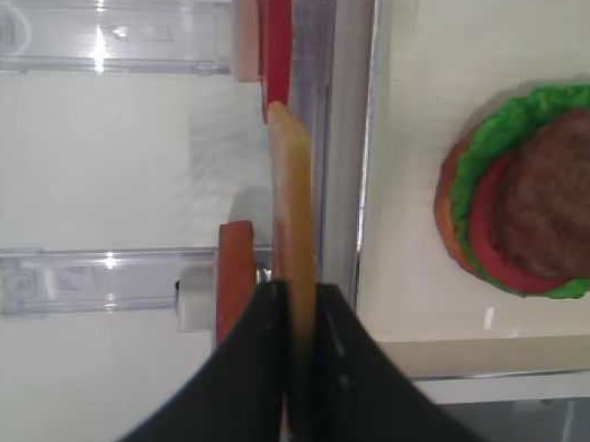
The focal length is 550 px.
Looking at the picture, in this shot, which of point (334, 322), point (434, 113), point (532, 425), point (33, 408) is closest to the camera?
point (334, 322)

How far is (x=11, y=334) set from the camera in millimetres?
302

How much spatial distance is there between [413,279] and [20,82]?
232 mm

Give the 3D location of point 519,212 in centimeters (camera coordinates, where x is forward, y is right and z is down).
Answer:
(26.6, 10.8, -0.5)

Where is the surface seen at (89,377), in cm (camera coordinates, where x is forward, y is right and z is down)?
(31.5, -11.4, 8.6)

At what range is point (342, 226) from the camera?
307mm

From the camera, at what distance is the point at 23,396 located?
0.313 metres

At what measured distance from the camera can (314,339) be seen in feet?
0.332

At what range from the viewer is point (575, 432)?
0.377 m

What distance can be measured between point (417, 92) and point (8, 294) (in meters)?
0.239

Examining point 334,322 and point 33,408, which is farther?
point 33,408

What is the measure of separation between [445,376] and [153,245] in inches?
6.97

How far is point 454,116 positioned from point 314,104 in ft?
0.251

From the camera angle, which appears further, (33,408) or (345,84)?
(33,408)

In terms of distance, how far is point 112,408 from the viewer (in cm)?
32.2

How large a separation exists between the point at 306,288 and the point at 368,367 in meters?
0.020

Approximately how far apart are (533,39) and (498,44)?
1.9 centimetres

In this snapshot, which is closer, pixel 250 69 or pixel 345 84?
pixel 250 69

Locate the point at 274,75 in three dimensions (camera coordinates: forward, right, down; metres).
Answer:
(0.200, -0.008, -0.053)

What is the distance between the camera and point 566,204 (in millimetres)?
270

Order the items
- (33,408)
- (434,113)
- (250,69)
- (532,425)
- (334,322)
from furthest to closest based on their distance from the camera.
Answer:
(532,425) > (33,408) > (434,113) > (250,69) > (334,322)

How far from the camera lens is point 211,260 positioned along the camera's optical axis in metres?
0.301

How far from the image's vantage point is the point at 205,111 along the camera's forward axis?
27.9cm
